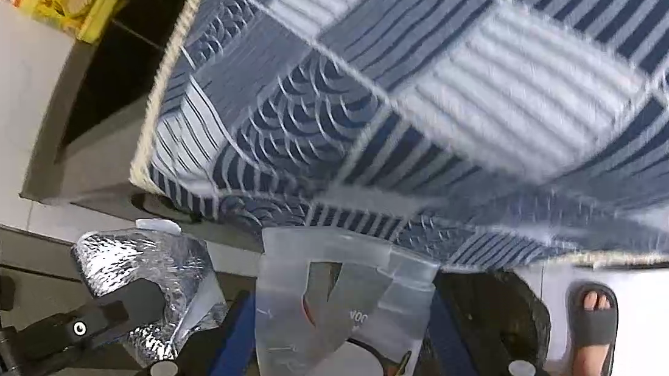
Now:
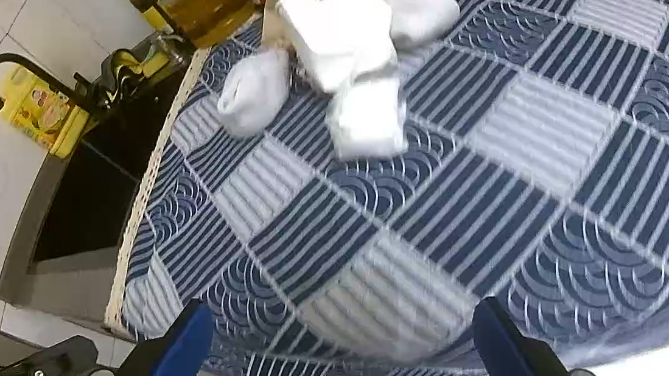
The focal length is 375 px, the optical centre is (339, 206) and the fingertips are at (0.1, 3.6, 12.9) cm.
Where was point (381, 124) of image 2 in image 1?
out of view
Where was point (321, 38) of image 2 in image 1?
out of view
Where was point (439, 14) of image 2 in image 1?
out of view
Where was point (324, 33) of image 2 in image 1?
out of view
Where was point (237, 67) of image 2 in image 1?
out of view
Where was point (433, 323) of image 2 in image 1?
[592, 103]
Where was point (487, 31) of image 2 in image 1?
out of view
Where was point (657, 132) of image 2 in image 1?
out of view
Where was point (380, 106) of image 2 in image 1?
out of view
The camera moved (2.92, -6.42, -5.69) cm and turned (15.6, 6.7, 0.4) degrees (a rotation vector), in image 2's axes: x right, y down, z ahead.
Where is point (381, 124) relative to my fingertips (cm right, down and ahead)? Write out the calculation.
Match in image 1: out of view, so can't triangulate
Depth by eye: about 22.3 cm
Right of the camera: about 2.6 cm
Down from the camera: about -5.0 cm
From the fingertips = (right, down, depth) - fingertips = (2.6, -5.0, 22.3) - (0.1, 3.6, 12.9) = (2.5, -8.6, 9.4) cm
Is that point where the fingertips would close? no
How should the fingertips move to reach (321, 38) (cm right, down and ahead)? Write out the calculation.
Match in image 1: out of view, so can't triangulate
Depth by eye: about 23.7 cm
Right of the camera: about -1.3 cm
Down from the camera: about -11.5 cm
From the fingertips = (right, down, depth) - fingertips = (-1.3, -11.5, 23.7) - (0.1, 3.6, 12.9) = (-1.4, -15.1, 10.8) cm
Is that point where the fingertips would close? no
